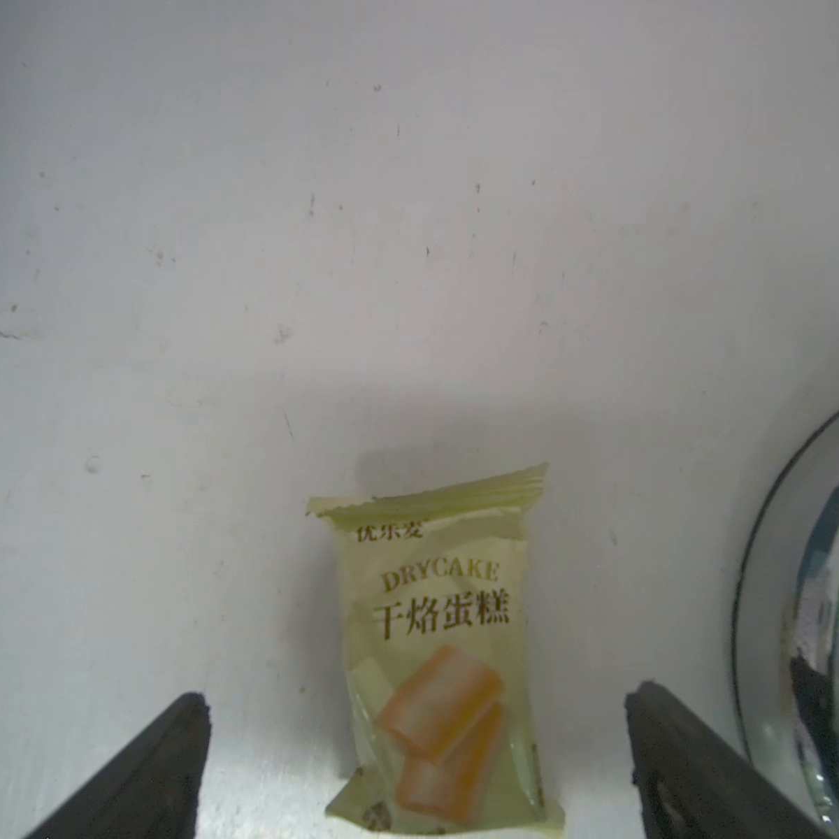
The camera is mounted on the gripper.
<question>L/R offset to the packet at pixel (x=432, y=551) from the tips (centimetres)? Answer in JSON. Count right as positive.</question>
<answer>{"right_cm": 0.6}</answer>
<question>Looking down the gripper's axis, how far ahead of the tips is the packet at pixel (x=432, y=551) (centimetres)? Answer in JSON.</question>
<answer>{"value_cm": 2.0}</answer>
